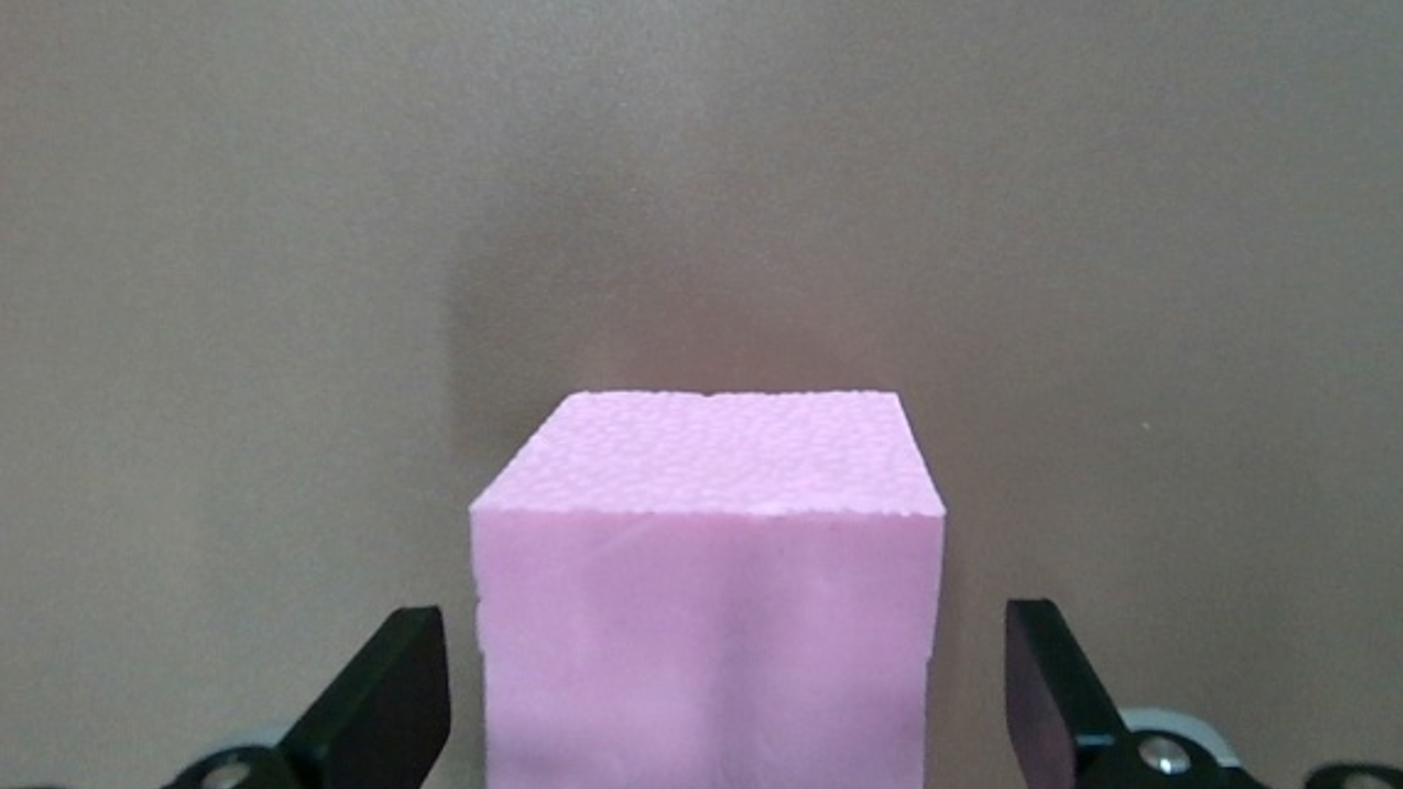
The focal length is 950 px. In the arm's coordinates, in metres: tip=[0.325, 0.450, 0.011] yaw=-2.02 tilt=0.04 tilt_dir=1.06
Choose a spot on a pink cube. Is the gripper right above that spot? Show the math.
Pink cube: pixel (711, 638)
Spot straight below the gripper: (726, 618)
Error right in the image ≈ 0.002 m
Error up in the image ≈ 0.018 m, ignoring height (the point only appears below the landing spot because of the viewpoint)
Image right, in the arm's axes = (cos(yaw), sin(yaw)) = (cos(-2.02), sin(-2.02)) = (-0.434, -0.901)
Image up, in the arm's axes = (-sin(yaw), cos(yaw)) = (0.901, -0.434)
Move = error right · image right + error up · image up = 0.002 · (-0.434, -0.901) + 0.018 · (0.901, -0.434) = (0.015, -0.010) m
New position = tip + move = (0.325, 0.450) + (0.015, -0.010) = (0.340, 0.440) m
Length of the move = √(0.015² + (-0.010)²) = 0.018 m
Lined up (within 0.02 m)? 0.018 < 0.02, so yes
